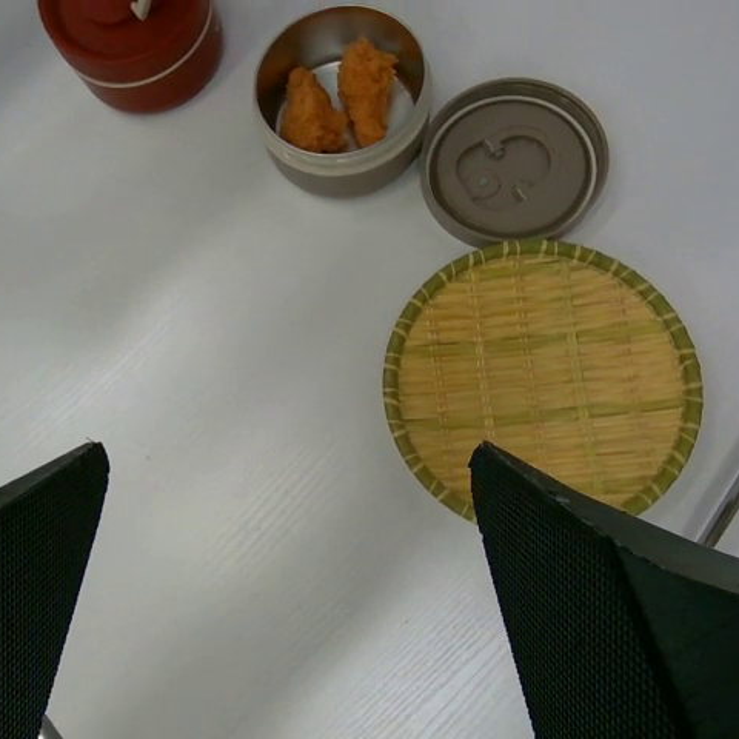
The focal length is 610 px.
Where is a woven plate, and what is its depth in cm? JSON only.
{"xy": [544, 377], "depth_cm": 36.3}
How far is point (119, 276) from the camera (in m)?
0.43
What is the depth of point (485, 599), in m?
0.35
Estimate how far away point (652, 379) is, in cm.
34.6
